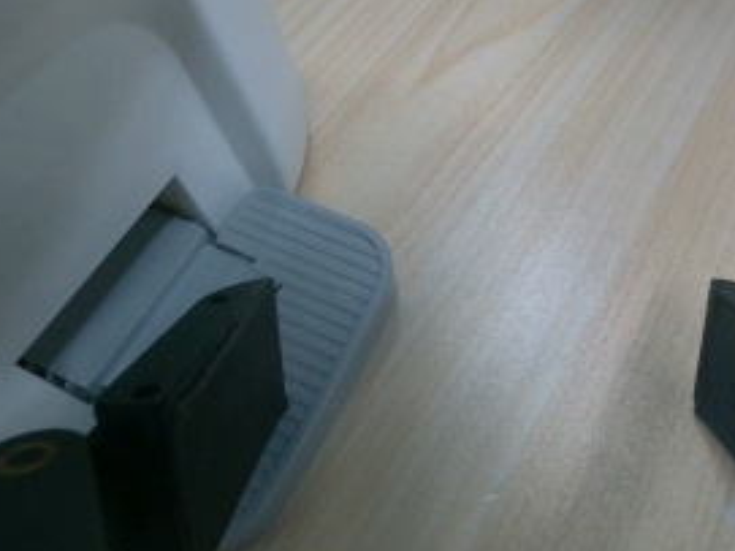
Q1. I'm wondering how far the spot at x=709, y=169 is from the grey ribbed pedal at x=307, y=305. In m, please. Tell me briefly.
A1. Looks like 0.095 metres.

Q2. Distance of the grey ribbed pedal at x=307, y=305 from camera < 0.3 metres?
A2. Yes

Q3. What depth would a depth sensor at the camera report for the spot at x=55, y=137? In m, please. Tell me briefly.
A3. 0.091 metres or so.

Q4. Tell me whether the spot at x=359, y=435 is closer to the camera than the spot at x=394, y=71.
A4. Yes

